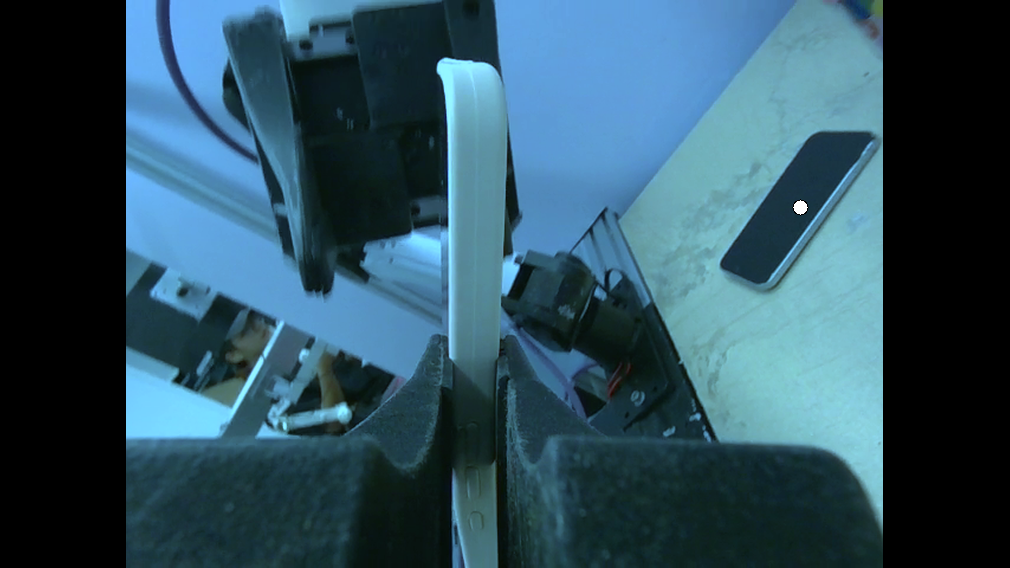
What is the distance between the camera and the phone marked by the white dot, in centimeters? 42.2 centimeters
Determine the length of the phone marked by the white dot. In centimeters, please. 14.6 centimeters
